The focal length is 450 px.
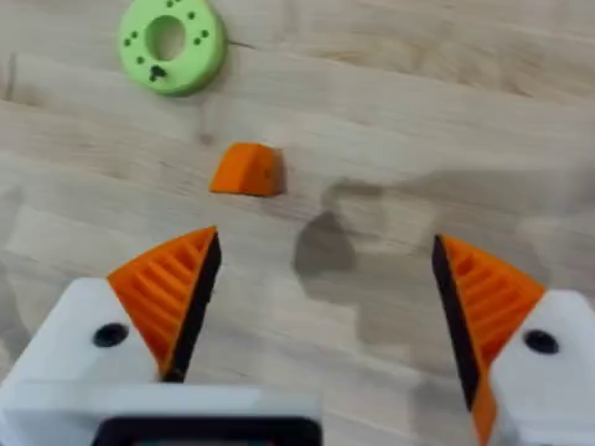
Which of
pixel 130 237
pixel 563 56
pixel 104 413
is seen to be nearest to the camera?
pixel 104 413

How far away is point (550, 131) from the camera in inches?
13.26

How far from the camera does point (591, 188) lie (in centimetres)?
33.2

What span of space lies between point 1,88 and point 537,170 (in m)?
0.475

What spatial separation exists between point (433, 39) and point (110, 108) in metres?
0.282

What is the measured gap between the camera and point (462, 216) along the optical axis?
13.83 inches

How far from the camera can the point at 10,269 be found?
43.5 centimetres

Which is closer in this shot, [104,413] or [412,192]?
[104,413]

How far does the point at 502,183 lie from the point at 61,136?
38.4 cm

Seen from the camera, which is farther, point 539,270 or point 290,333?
point 290,333

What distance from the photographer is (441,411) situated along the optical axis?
0.359m

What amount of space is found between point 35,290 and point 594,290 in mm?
476

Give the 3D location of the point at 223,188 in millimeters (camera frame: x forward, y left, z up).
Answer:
(297, 48, 22)

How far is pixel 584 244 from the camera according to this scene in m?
0.334

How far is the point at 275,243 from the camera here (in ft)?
1.253

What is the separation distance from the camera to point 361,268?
1.208 ft

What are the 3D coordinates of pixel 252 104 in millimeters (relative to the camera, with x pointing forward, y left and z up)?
(383, 38, 100)

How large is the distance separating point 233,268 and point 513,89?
0.874 ft

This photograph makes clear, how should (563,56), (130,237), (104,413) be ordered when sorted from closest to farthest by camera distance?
(104,413)
(563,56)
(130,237)

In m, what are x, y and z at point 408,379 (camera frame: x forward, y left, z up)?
(0.363, -0.089, -0.126)

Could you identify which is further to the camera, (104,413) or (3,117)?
(3,117)

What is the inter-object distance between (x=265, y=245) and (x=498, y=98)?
219 millimetres

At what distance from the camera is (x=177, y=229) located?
0.399 meters
